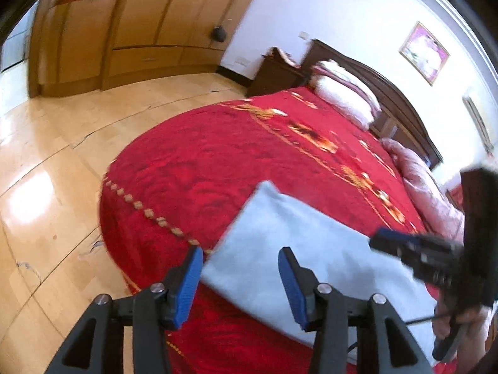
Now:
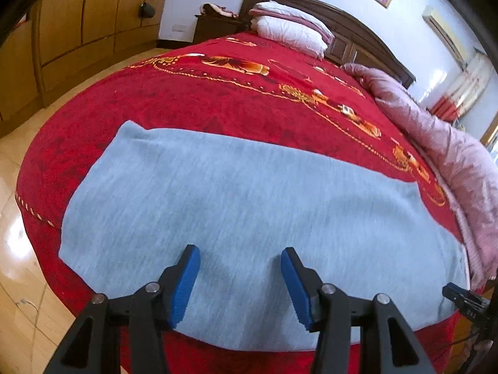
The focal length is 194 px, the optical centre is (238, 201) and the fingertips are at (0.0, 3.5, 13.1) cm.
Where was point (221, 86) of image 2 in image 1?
[310, 161]
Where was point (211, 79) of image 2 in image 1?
[301, 150]
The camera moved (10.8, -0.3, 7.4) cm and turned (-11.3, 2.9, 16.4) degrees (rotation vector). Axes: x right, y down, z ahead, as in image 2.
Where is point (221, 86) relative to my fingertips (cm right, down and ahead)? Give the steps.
Same point in image 1: (310, 161)
Lens distortion: too large to triangulate
Estimated depth ≈ 24.5 cm
Right of the camera ≈ -2.6 cm
Down from the camera ≈ -16.7 cm
From the fingertips = (right, down, depth) − fingertips = (-2.6, -16.7, 24.5) − (0.0, 3.5, 13.1) = (-2.6, -20.2, 11.4) cm
Would closing now pinch that exact spot? no
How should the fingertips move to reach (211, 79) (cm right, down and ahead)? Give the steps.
Same point in image 1: (301, 150)
Lens distortion: too large to triangulate
Estimated depth ≈ 25.7 cm
Right of the camera ≈ -4.3 cm
Down from the camera ≈ -18.9 cm
From the fingertips = (right, down, depth) − fingertips = (-4.3, -18.9, 25.7) − (0.0, 3.5, 13.1) = (-4.3, -22.4, 12.6) cm
Would closing now pinch that exact spot? no
